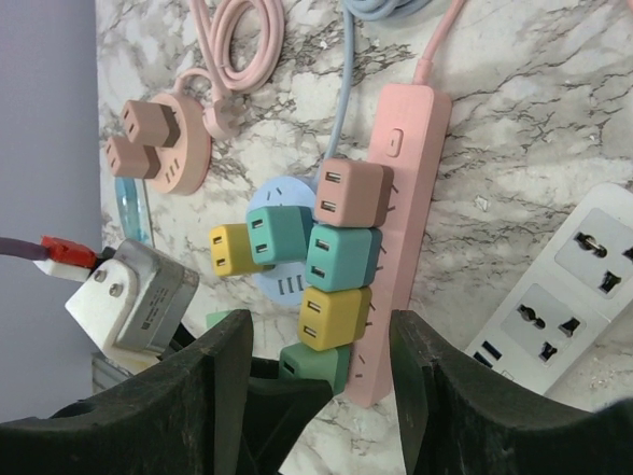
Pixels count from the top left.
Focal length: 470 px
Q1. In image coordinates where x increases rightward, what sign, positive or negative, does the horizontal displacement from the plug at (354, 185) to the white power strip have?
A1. positive

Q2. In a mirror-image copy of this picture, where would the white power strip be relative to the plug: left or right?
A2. left

